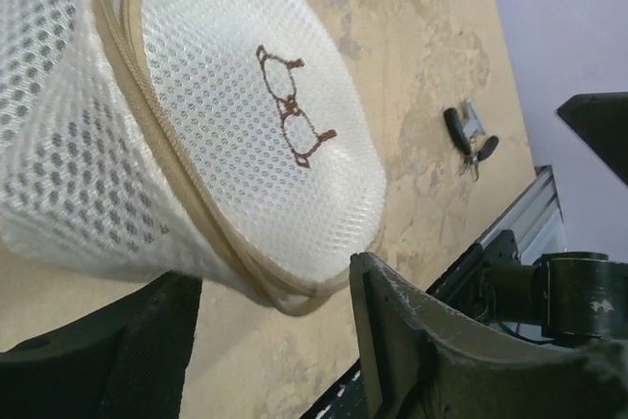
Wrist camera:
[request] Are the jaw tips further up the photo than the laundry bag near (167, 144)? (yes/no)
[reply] No.
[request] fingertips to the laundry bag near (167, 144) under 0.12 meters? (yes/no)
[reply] Yes.
